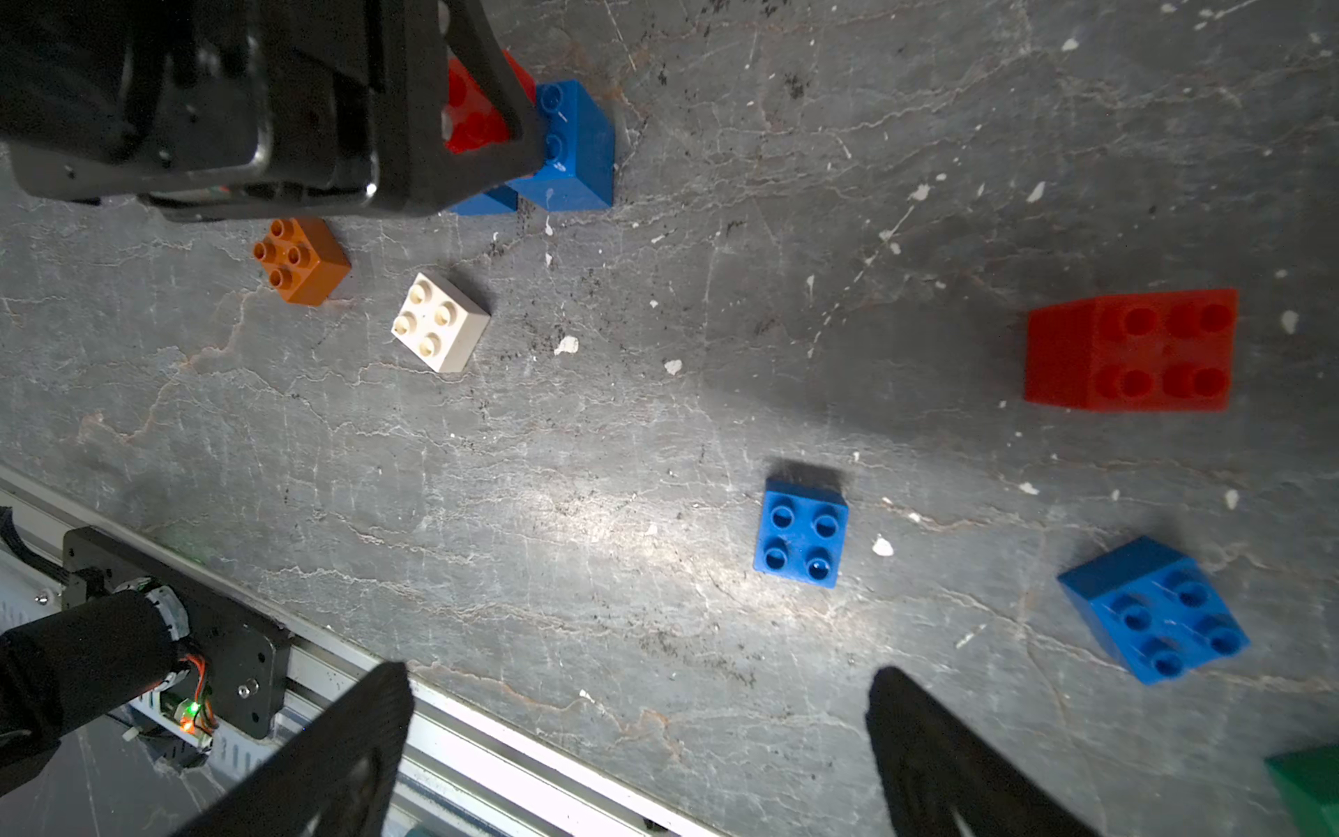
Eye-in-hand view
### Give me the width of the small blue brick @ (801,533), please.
3.1 centimeters

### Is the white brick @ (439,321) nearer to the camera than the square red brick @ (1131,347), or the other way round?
the square red brick

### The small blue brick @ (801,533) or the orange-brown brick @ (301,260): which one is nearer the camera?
the small blue brick

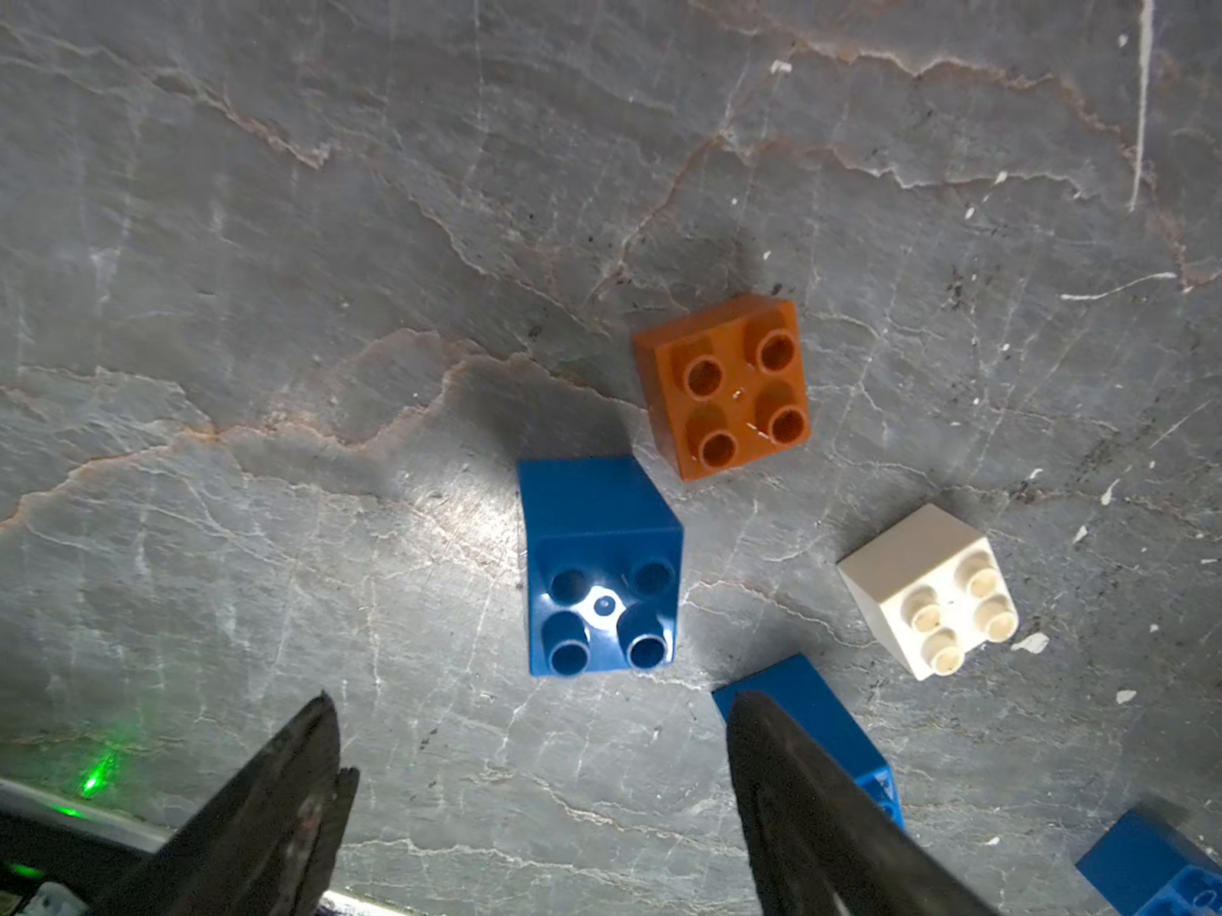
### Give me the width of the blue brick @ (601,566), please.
3.1 centimeters

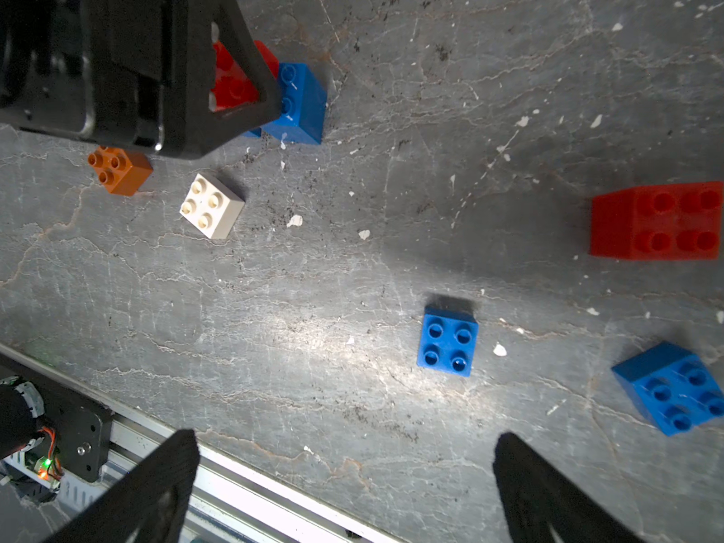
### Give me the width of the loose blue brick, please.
3.1 centimeters

